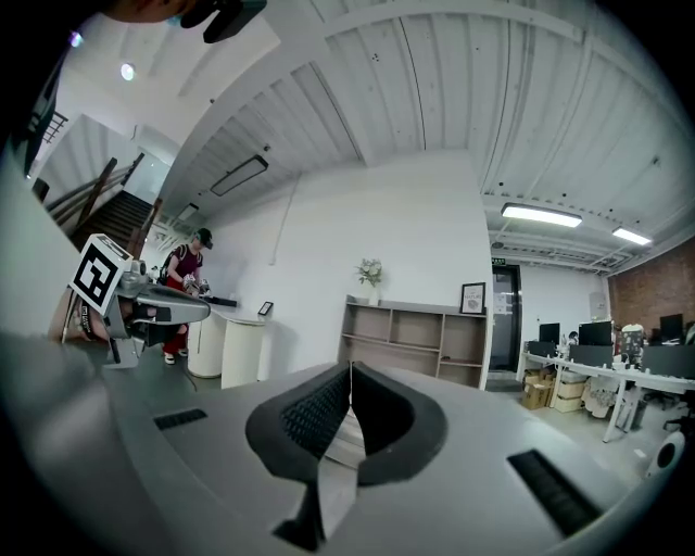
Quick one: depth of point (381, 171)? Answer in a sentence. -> The camera is separated from point (381, 171) by 1.53 meters.
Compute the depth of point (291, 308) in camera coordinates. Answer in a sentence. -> The estimated depth of point (291, 308) from the camera is 1.48 meters.
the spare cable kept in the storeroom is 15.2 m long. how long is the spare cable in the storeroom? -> 15.2 m
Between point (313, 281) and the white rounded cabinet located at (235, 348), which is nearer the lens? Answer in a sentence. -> Between the white rounded cabinet located at (235, 348) and point (313, 281), the lens is nearest to the white rounded cabinet located at (235, 348).
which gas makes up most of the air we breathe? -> nitrogen
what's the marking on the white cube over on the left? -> it has a black and white square pattern that looks like a fiducial marker.
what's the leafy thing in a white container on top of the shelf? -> a plant in a vase
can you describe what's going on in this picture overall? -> it's a fisheye view of a bright indoor workspace with white walls and a ribbed white ceiling. a person stands near some pale counters on the left, there's a low shelf in the middle, and desks with monitors are on the right. dark gripper jaws fill the front of the view.
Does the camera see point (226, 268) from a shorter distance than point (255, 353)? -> No.
